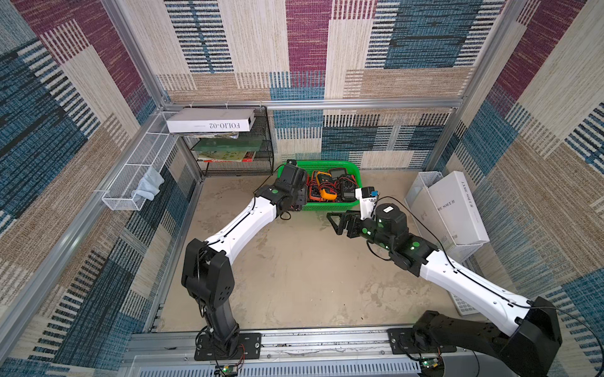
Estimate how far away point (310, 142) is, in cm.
113.7
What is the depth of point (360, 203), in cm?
67.2
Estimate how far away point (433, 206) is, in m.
0.879
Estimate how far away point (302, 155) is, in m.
1.191
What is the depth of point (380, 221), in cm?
57.3
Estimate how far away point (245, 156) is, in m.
1.029
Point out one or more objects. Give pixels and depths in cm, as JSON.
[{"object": "red ANENG multimeter", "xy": [335, 173], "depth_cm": 109.2}, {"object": "green book on shelf", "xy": [224, 149], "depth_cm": 94.8}, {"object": "white box upright", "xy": [453, 200], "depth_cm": 85.1}, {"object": "black wire shelf rack", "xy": [265, 161], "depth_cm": 103.0}]
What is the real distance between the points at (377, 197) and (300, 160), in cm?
63.2
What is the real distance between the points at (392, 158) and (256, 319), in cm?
96.0
